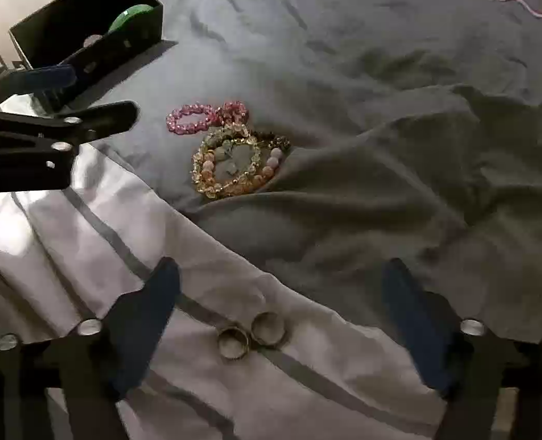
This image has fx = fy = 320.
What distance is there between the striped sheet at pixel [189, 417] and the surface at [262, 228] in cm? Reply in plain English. I get 12.5 centimetres.
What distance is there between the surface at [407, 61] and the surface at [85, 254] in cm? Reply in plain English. I get 31.7 centimetres.
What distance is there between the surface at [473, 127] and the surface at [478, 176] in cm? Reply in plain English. I get 3.8 centimetres.
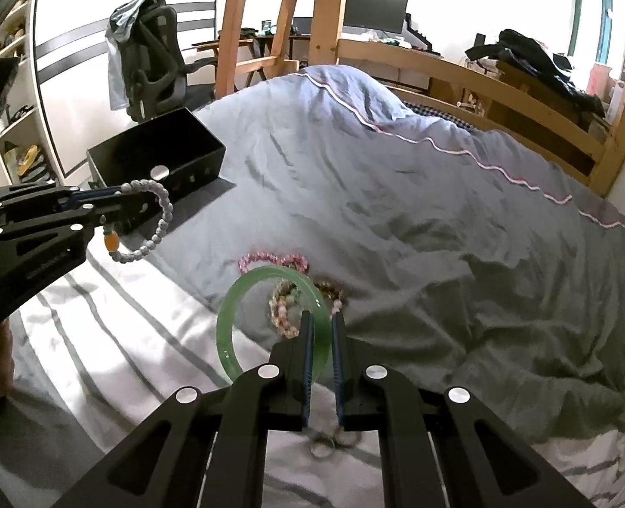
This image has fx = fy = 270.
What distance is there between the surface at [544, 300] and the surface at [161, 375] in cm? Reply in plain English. I get 42.9 centimetres.
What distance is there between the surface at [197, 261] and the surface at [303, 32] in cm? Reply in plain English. I get 185.8 centimetres.
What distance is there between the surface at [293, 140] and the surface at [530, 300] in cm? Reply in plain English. I get 42.3 centimetres.
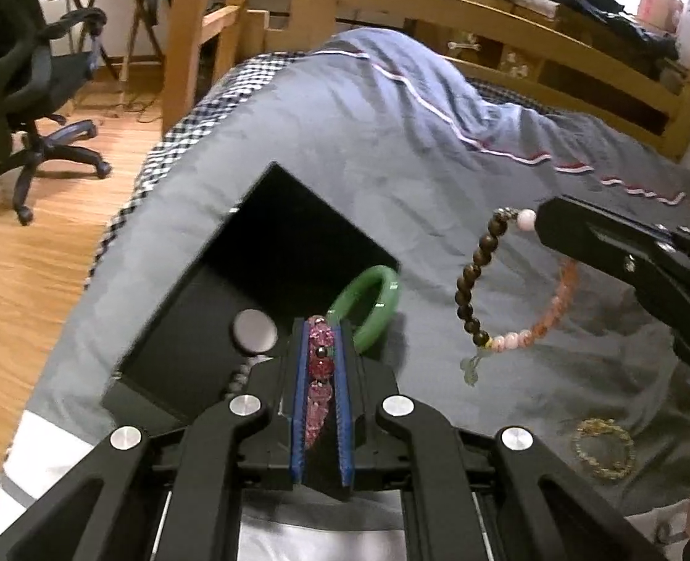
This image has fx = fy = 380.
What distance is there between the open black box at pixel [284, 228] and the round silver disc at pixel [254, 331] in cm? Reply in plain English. I get 7.5 centimetres.
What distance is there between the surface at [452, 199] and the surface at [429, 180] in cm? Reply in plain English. I get 3.1 centimetres.
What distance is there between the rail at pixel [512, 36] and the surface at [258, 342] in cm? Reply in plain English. I get 82.0 centimetres.
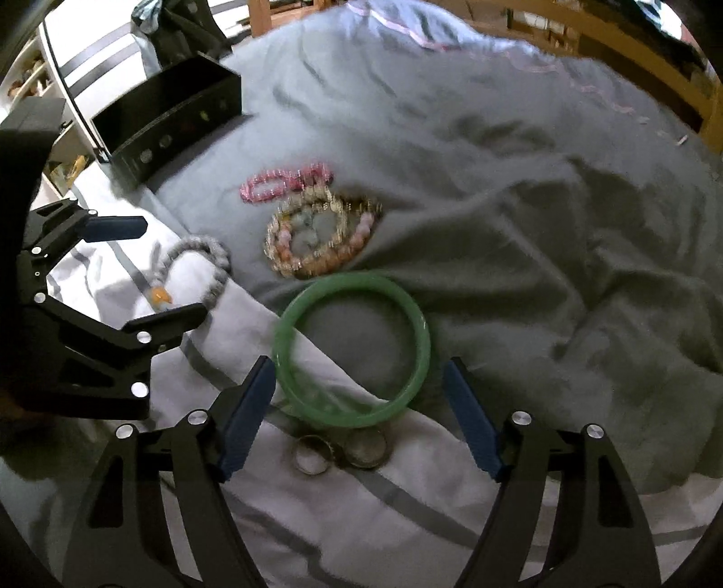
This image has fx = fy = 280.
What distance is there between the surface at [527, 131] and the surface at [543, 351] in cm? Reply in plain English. I get 19.3 centimetres.
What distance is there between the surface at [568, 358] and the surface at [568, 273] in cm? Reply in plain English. I get 4.9 centimetres.
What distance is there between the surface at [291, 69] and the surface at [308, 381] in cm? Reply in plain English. I get 39.1 centimetres.
